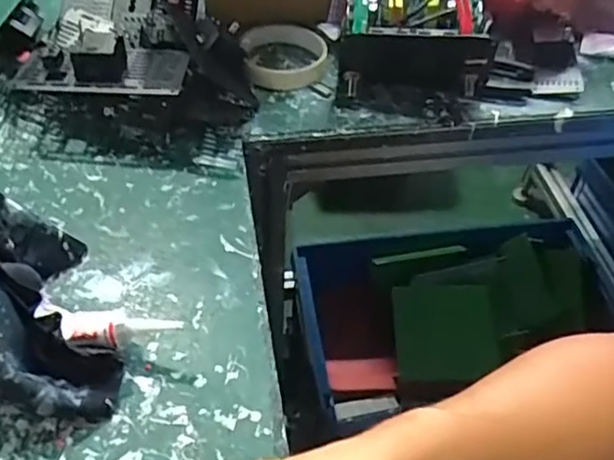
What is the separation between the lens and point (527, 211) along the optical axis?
152.5cm

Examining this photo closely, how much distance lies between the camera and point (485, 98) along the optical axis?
570mm

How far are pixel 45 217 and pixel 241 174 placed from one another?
0.496 ft

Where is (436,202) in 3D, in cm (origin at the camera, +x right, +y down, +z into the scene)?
(30.4, -6.5, 145.4)

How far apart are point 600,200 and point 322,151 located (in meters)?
0.87

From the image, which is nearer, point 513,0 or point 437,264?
point 513,0

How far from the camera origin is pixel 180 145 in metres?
0.51

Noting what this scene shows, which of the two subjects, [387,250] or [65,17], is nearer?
[65,17]

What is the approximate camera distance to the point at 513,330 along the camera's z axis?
1044 millimetres

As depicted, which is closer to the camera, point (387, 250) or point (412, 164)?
point (412, 164)

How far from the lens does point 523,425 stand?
29.3 centimetres

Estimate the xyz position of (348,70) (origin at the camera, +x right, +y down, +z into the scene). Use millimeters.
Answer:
(37, -144, 562)

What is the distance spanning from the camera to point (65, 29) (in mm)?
594

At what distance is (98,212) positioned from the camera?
0.46m

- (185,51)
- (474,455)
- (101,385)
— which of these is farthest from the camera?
(185,51)

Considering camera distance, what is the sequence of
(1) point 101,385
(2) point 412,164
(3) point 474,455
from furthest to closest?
(2) point 412,164 > (1) point 101,385 > (3) point 474,455

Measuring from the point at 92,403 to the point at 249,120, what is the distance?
0.28 metres

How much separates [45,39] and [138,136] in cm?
16.7

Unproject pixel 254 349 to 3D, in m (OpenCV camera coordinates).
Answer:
(-0.034, 0.077, 0.391)

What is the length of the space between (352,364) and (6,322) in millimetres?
749

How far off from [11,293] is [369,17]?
1.320 ft

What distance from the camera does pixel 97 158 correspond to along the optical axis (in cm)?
49.8

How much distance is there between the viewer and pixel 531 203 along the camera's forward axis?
5.021ft
